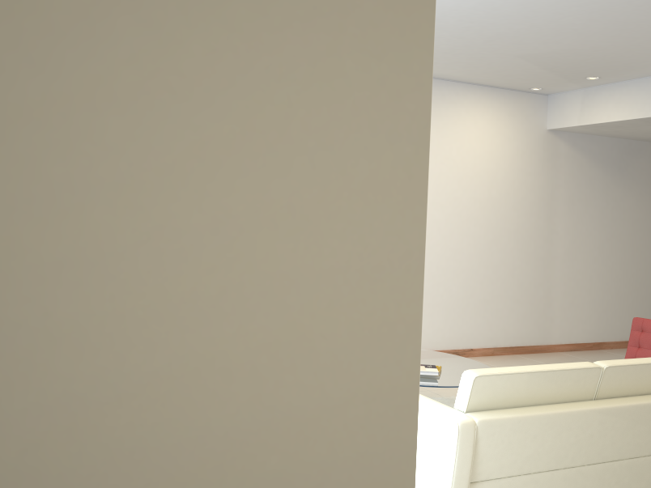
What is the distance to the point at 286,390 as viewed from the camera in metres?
1.00

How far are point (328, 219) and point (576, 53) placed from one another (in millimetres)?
6362

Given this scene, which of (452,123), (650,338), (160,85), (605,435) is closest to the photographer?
(160,85)

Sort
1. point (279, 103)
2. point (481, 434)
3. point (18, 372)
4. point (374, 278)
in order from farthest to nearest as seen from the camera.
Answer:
point (481, 434), point (374, 278), point (279, 103), point (18, 372)

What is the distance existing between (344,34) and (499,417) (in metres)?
2.51

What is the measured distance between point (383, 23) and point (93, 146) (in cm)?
46

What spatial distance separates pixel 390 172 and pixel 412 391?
331 millimetres

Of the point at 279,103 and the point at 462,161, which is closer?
the point at 279,103

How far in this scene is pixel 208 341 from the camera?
37.3 inches

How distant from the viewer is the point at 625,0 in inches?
198

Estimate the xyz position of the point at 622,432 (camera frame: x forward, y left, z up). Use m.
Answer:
(3.54, -1.43, -0.91)

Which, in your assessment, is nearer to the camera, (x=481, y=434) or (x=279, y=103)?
(x=279, y=103)

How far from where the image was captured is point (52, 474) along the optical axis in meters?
0.87

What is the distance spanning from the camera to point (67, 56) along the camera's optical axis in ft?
2.78

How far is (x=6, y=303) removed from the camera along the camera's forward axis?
833mm

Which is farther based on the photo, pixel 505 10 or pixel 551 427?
pixel 505 10

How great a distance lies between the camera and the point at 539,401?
3381 mm

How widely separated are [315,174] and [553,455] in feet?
9.18

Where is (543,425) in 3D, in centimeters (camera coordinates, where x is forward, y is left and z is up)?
(328, -98, -81)

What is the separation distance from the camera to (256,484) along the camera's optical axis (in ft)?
3.25

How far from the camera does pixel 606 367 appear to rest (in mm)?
3509

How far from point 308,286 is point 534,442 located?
2.61m

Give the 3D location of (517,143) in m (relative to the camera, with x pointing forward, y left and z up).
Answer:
(8.65, -2.32, 1.21)
